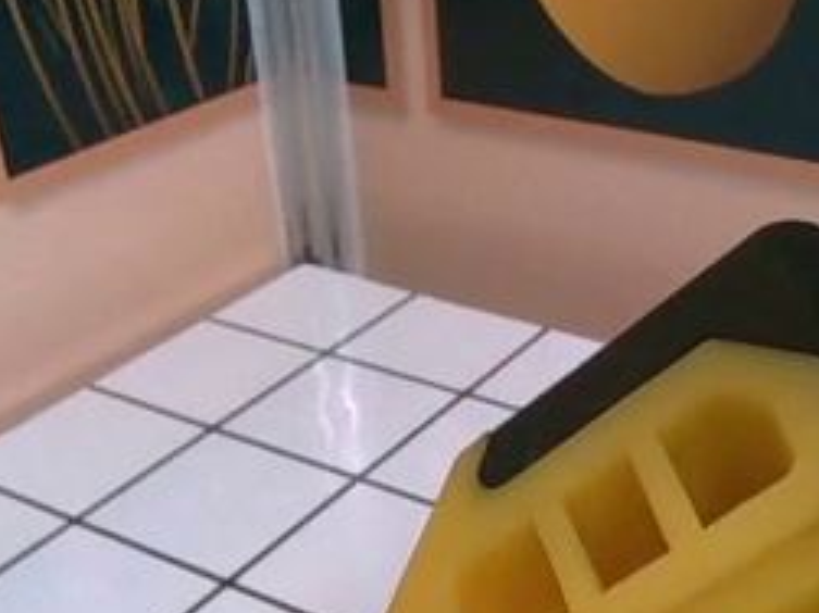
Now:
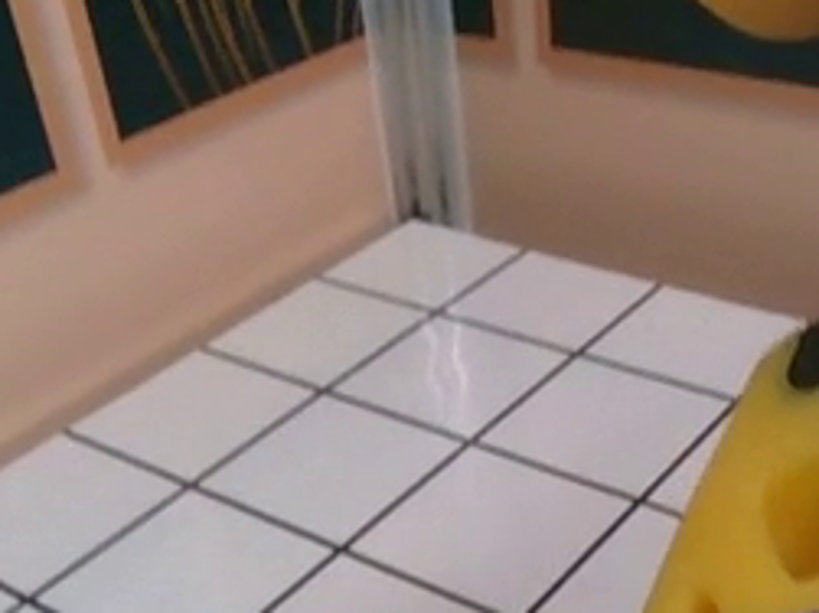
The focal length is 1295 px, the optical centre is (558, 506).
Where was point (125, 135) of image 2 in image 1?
[13, 173]
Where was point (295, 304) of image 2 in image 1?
[185, 344]
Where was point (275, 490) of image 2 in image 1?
[161, 525]
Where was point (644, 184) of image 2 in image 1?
[532, 231]
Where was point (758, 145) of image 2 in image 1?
[641, 195]
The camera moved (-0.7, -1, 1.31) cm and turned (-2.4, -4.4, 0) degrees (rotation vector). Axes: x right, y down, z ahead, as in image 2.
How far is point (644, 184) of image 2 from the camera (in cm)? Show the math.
Match in image 1: (532, 231)
Lens distortion: small
Corrected for the turn = (532, 231) rotated by (2.4, 4.4, 0) degrees = (632, 173)
Disparity in x = 632 - 644 = -12 px
Pixels from centre = 632 - 558 = 74 px
Depth = (focal length * move right - pixels from centre * move ahead) / disparity = (1295 * (-0.7) - 74 * 1.31) / (-12) = (-906.5 - 96.94) / (-12) = -1003.44 / (-12) = 83.6 cm
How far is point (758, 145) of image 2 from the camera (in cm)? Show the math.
Match in image 1: (641, 195)
Lens distortion: small
Corrected for the turn = (641, 195) rotated by (2.4, 4.4, 0) degrees = (743, 134)
Disparity in x = 743 - 758 = -15 px
Pixels from centre = 743 - 558 = 185 px
Depth = (focal length * move right - pixels from centre * move ahead) / disparity = (1295 * (-0.7) - 185 * 1.31) / (-15) = (-906.5 - 242.35) / (-15) = -1148.85 / (-15) = 76.6 cm
